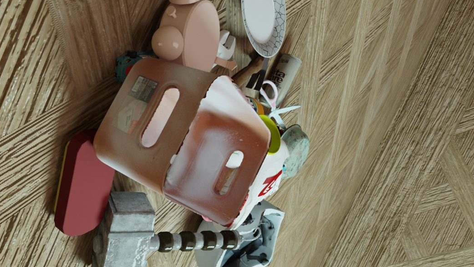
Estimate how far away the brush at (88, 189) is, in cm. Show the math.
Opposite edges: (94, 128), (75, 236)
Real size across the line of sight ≈ 16.9 cm
Size in the image = √((94 - 75)² + (236 - 128)²) = 110 px
Focal length ≈ 420 px
Distance = focal length · real size / size in the image = 420 · 16.9 / 110 = 64.5 cm
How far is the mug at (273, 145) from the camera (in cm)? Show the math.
Opposite edges: (267, 115), (230, 168)
Real size across the line of sight ≈ 12.8 cm
Size in the image = √((267 - 230)² + (168 - 115)²) = 65 px
Distance = focal length · real size / size in the image = 420 · 12.8 / 65 = 82.7 cm
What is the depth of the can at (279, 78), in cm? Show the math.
Opposite edges: (292, 55), (266, 106)
Real size across the line of sight ≈ 14.4 cm
Size in the image = √((292 - 266)² + (106 - 55)²) = 57 px
Distance = focal length · real size / size in the image = 420 · 14.4 / 57 = 106.1 cm
